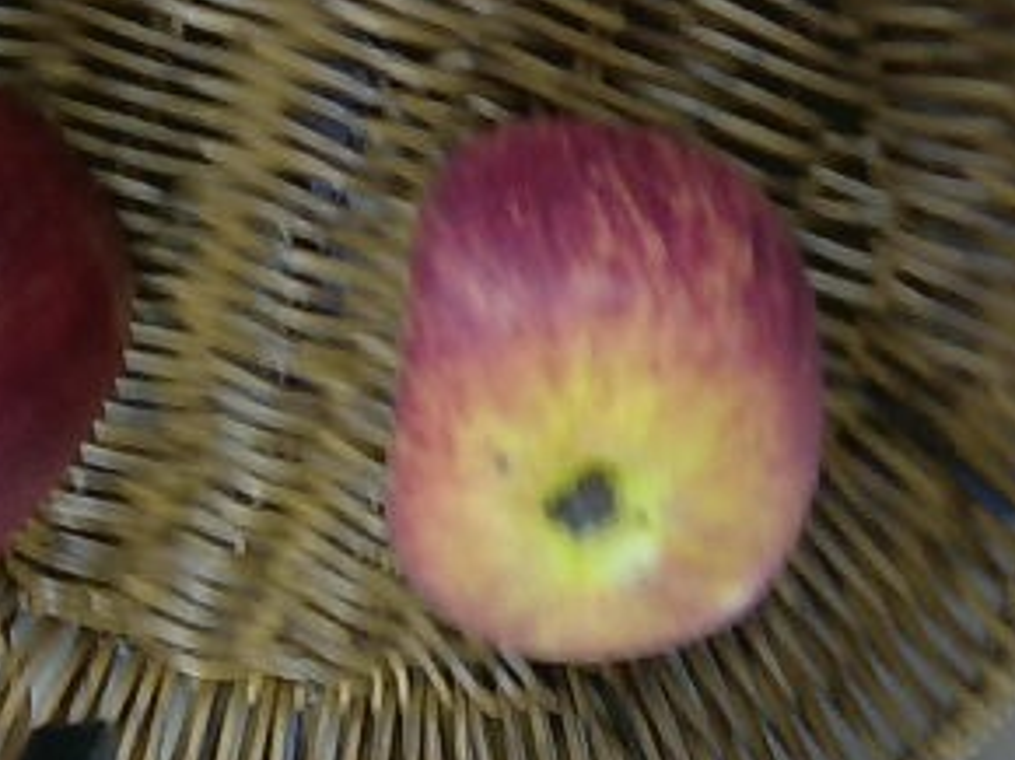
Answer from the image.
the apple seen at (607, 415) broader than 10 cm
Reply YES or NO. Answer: NO.
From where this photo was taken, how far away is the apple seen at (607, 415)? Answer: The apple seen at (607, 415) sits about 21.3 cm away.
